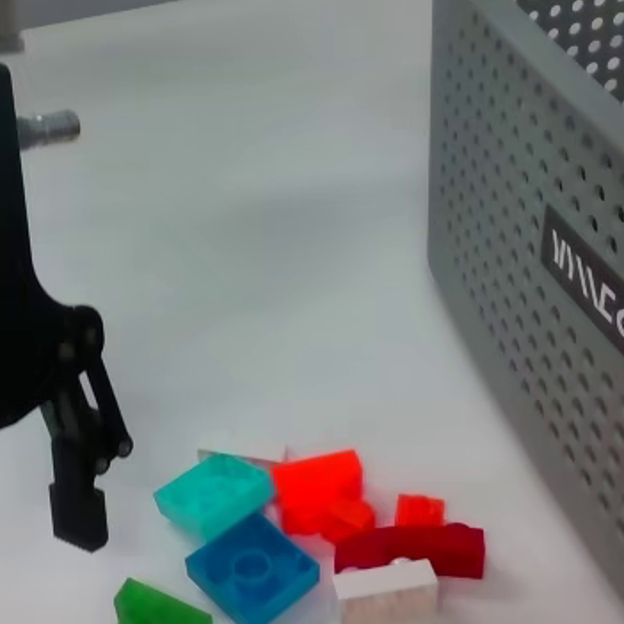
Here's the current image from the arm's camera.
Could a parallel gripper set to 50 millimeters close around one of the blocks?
yes
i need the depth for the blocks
approx. 361 millimeters
